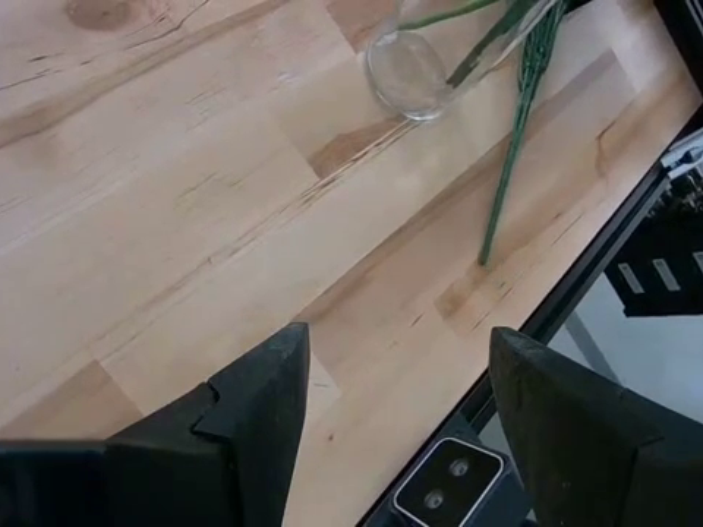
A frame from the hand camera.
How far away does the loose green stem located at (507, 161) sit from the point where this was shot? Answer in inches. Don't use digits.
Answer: twelve inches
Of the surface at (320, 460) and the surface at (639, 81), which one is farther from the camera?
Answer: the surface at (639, 81)
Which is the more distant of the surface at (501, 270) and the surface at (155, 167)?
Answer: the surface at (501, 270)
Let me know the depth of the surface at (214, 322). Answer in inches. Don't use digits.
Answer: eight inches
